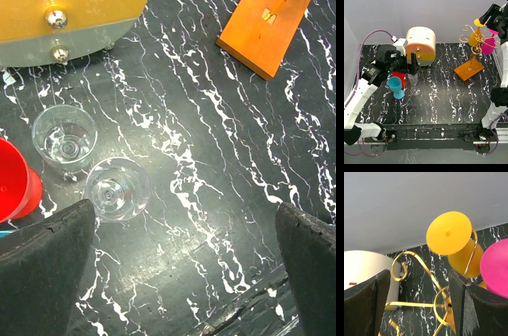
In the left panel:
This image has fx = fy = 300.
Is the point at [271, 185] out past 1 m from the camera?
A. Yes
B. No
B
